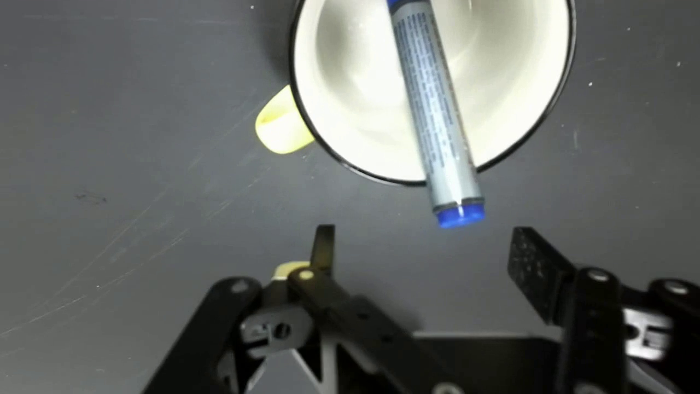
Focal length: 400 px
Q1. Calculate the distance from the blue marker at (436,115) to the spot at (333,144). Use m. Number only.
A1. 0.037

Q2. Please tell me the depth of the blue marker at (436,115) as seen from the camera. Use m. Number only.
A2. 0.138

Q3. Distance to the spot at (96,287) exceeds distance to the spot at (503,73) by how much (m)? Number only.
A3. 0.178

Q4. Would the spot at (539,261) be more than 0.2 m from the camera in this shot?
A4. No

